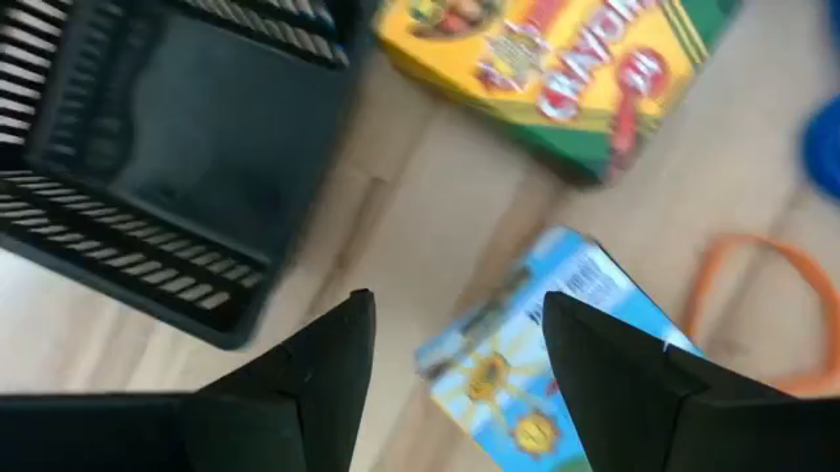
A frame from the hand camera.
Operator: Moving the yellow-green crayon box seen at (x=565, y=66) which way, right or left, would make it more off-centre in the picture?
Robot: right
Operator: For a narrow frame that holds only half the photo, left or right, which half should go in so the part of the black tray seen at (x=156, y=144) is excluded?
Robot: right
